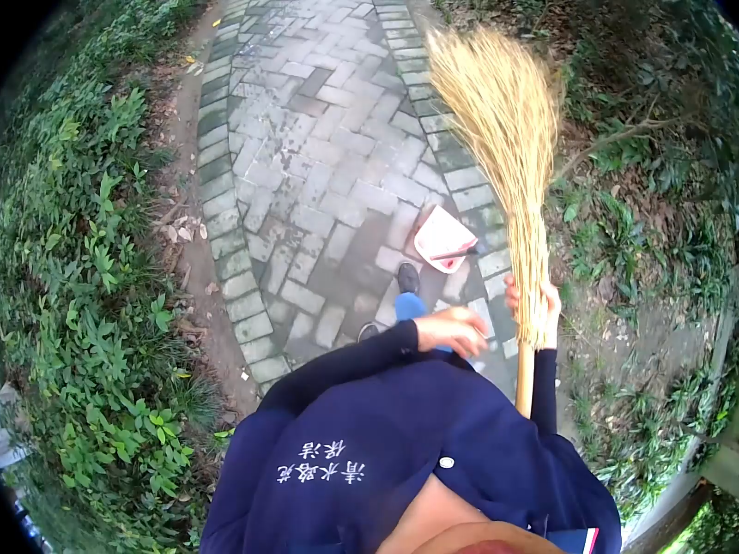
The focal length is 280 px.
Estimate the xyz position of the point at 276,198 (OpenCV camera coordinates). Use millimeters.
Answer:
(-518, -435, 1466)

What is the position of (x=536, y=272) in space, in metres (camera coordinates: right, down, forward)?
(0.291, -0.011, 0.434)

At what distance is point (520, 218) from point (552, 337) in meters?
0.236

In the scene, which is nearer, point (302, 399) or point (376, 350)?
point (302, 399)

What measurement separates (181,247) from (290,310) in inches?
35.27

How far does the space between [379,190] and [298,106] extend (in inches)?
32.00

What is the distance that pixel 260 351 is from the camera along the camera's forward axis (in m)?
1.460

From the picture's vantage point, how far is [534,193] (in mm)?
498

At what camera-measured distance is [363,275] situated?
139.9 cm

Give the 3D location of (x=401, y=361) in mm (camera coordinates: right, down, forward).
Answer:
(50, 135, 440)

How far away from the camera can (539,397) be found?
383 mm

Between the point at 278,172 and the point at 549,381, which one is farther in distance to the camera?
the point at 278,172

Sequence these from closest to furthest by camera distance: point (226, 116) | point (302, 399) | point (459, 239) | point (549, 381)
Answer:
point (302, 399)
point (549, 381)
point (459, 239)
point (226, 116)

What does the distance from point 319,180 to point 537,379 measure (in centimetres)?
137.4

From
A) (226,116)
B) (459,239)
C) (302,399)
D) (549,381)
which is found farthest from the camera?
(226,116)

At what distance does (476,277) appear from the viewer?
1.392 metres

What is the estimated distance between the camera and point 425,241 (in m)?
1.323

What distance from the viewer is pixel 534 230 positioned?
46.5 centimetres

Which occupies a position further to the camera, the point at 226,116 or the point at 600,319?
the point at 226,116

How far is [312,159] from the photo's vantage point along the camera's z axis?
145.9cm

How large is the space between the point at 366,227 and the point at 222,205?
2.973 ft

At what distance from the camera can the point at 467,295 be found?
1398mm

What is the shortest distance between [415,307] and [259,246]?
2.902 feet
